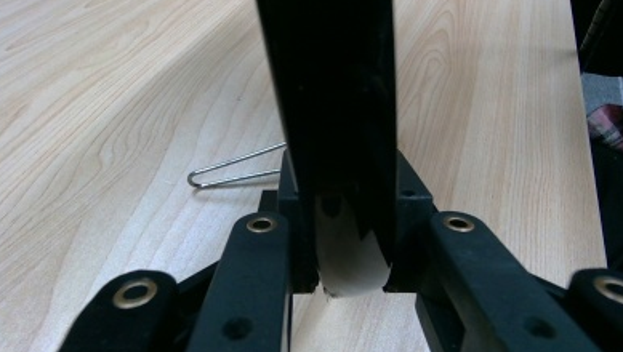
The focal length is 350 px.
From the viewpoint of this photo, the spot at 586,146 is 23.3 cm away.
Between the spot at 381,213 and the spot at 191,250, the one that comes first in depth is the spot at 381,213.
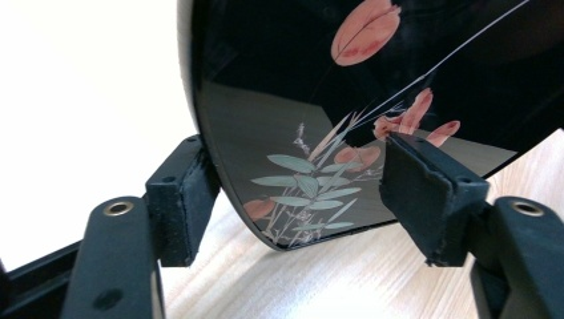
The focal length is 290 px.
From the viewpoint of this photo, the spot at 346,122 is 9.2 cm away.
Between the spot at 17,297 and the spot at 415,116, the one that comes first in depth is the spot at 17,297.
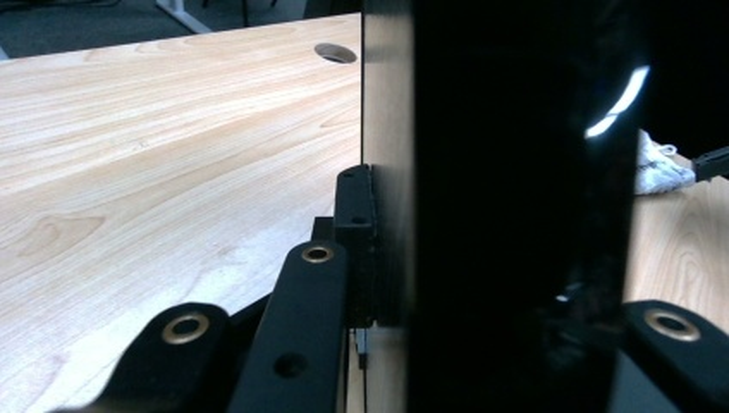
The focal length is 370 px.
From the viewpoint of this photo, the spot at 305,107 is 33.1 cm away.
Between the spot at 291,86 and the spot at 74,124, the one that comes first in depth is the spot at 74,124.
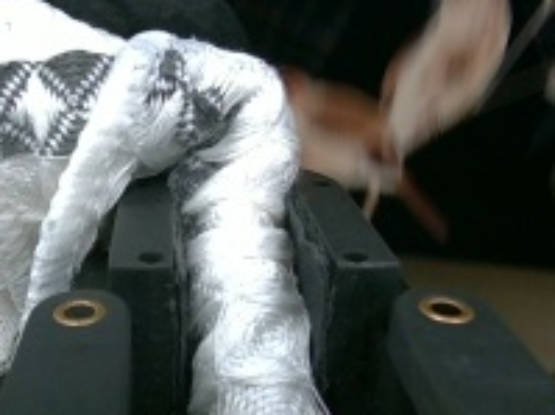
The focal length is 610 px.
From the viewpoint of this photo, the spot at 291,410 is 7.9 cm away.
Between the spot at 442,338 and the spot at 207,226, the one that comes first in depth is the spot at 442,338.
